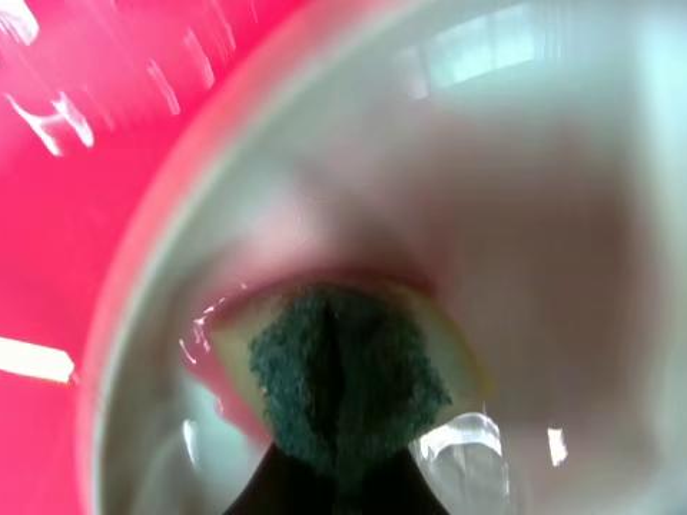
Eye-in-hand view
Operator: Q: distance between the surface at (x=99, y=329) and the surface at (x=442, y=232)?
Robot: 67mm.
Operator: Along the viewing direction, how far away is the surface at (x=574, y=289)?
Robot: 102mm.
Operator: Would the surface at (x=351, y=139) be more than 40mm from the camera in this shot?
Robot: Yep.
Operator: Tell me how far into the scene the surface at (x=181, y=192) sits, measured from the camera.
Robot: 78mm.
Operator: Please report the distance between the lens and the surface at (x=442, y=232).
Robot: 93mm.
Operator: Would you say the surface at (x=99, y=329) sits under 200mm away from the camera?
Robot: Yep.
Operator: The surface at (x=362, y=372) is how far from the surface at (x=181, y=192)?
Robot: 43mm.
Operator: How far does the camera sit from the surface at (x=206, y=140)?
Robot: 76mm.
